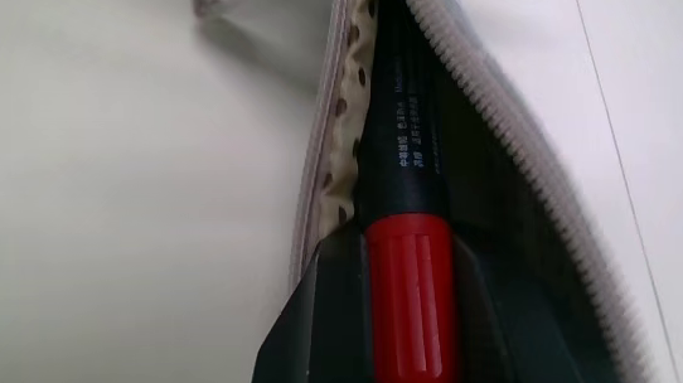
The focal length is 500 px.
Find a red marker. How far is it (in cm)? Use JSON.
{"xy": [402, 202], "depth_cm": 8.4}
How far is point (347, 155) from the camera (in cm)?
9.1
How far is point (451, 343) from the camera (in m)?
0.072
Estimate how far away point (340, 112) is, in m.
0.095
